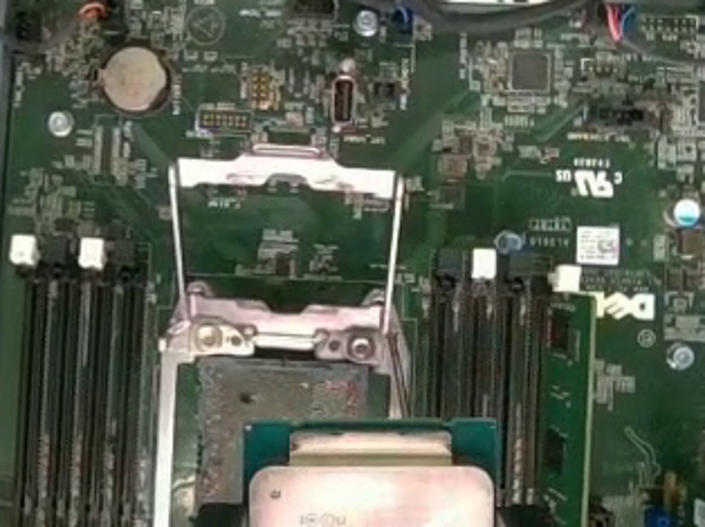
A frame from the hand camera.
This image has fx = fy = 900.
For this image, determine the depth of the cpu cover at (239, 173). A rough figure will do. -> It's 9 in away.
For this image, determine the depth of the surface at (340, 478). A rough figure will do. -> It's 6 in away.
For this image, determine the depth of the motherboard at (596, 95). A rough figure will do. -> It's 11 in away.
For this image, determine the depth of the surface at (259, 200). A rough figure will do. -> It's 11 in away.
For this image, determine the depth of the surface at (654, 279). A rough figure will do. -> It's 11 in away.
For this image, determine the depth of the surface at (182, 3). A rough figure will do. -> It's 11 in away.
